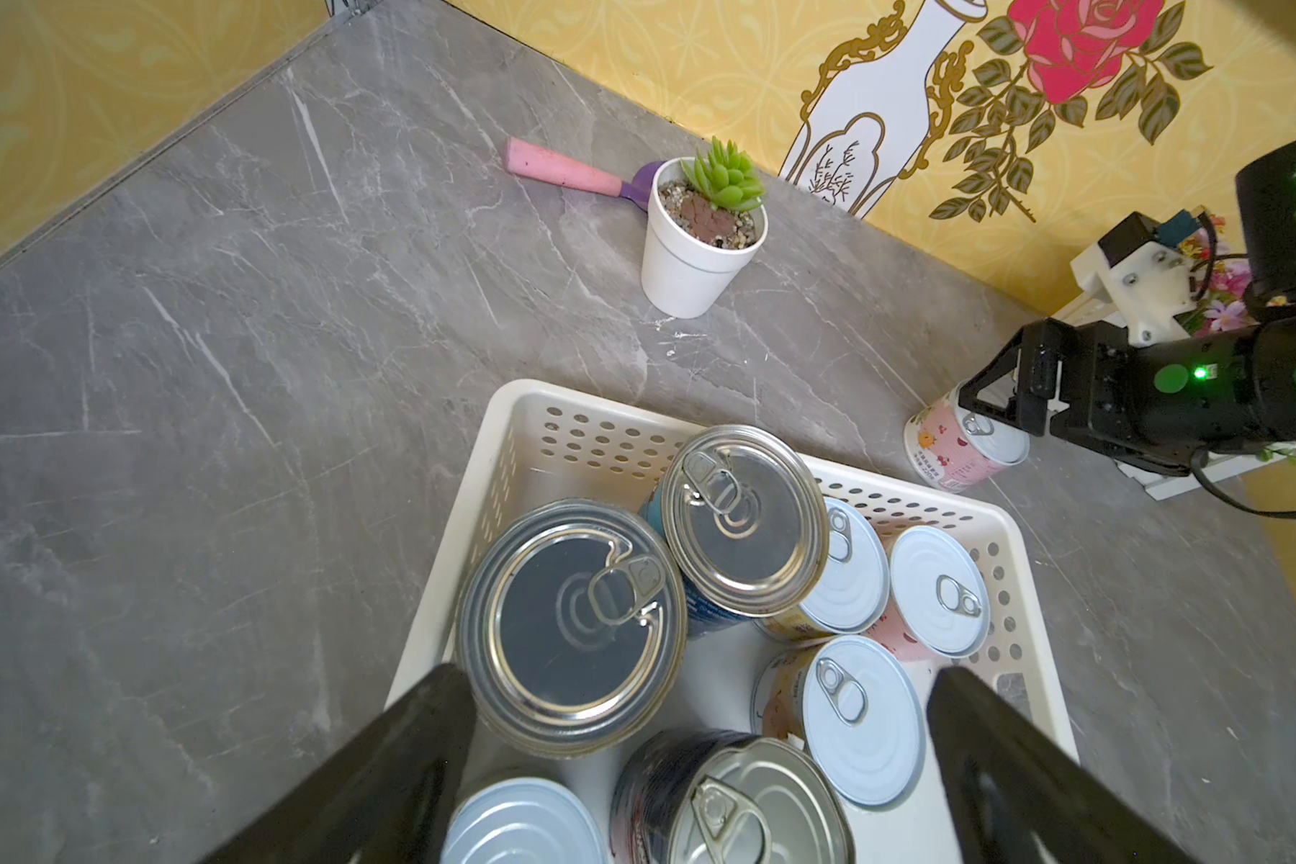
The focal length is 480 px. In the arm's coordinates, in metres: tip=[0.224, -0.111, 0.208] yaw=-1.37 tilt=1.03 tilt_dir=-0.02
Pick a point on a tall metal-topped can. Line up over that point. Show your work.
Tall metal-topped can: pixel (739, 514)
Spot straight below the gripper: (602, 704)
Gap right in the picture ≈ 0.058 m
Gap up in the picture ≈ 0.074 m
Picture right, in the arm's axes = (cos(yaw), sin(yaw)) = (cos(-1.37), sin(-1.37)) = (0.199, -0.980)
Picture up, in the arm's axes = (-sin(yaw), cos(yaw)) = (0.980, 0.199)
Move = gap right × picture right + gap up × picture up = 0.058 × (0.199, -0.980) + 0.074 × (0.980, 0.199) = (0.084, -0.042) m
Goal = tip + move = (0.224, -0.111) + (0.084, -0.042) = (0.308, -0.153) m
Length of the move = √(0.084² + (-0.042)²) = 0.094 m
Lined up already (within 0.02 m)? 0.094 ≥ 0.02, so no
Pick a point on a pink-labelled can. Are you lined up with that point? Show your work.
Pink-labelled can: pixel (960, 445)
Spot straight below the gripper: (602, 704)
Gap right in the picture ≈ 0.285 m
Gap up in the picture ≈ 0.173 m
Picture right, in the arm's axes = (cos(yaw), sin(yaw)) = (cos(-1.37), sin(-1.37)) = (0.199, -0.980)
Picture up, in the arm's axes = (-sin(yaw), cos(yaw)) = (0.980, 0.199)
Move = gap right × picture right + gap up × picture up = 0.285 × (0.199, -0.980) + 0.173 × (0.980, 0.199) = (0.226, -0.245) m
Goal = tip + move = (0.224, -0.111) + (0.226, -0.245) = (0.450, -0.356) m
Length of the move = √(0.226² + (-0.245)²) = 0.333 m
Lined up (within 0.02 m)? 0.333 ≥ 0.02, so no
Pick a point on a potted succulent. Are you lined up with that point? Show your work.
Potted succulent: pixel (705, 223)
Spot straight below the gripper: (602, 704)
Gap right in the picture ≈ 0.055 m
Gap up in the picture ≈ 0.292 m
Picture right, in the arm's axes = (cos(yaw), sin(yaw)) = (cos(-1.37), sin(-1.37)) = (0.199, -0.980)
Picture up, in the arm's axes = (-sin(yaw), cos(yaw)) = (0.980, 0.199)
Move = gap right × picture right + gap up × picture up = 0.055 × (0.199, -0.980) + 0.292 × (0.980, 0.199) = (0.297, 0.004) m
Goal = tip + move = (0.224, -0.111) + (0.297, 0.004) = (0.521, -0.107) m
Length of the move = √(0.297² + 0.004²) = 0.297 m
Lined up (within 0.02 m)? 0.297 ≥ 0.02, so no
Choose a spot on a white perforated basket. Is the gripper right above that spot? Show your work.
White perforated basket: pixel (561, 442)
Spot straight below the gripper: (602, 704)
Gap right in the picture ≈ -0.023 m
Gap up in the picture ≈ 0.128 m
Picture right, in the arm's axes = (cos(yaw), sin(yaw)) = (cos(-1.37), sin(-1.37)) = (0.199, -0.980)
Picture up, in the arm's axes = (-sin(yaw), cos(yaw)) = (0.980, 0.199)
Move = gap right × picture right + gap up × picture up = -0.023 × (0.199, -0.980) + 0.128 × (0.980, 0.199) = (0.121, 0.048) m
Goal = tip + move = (0.224, -0.111) + (0.121, 0.048) = (0.345, -0.063) m
Length of the move = √(0.121² + 0.048²) = 0.130 m
Lined up (within 0.02 m)? 0.130 ≥ 0.02, so no
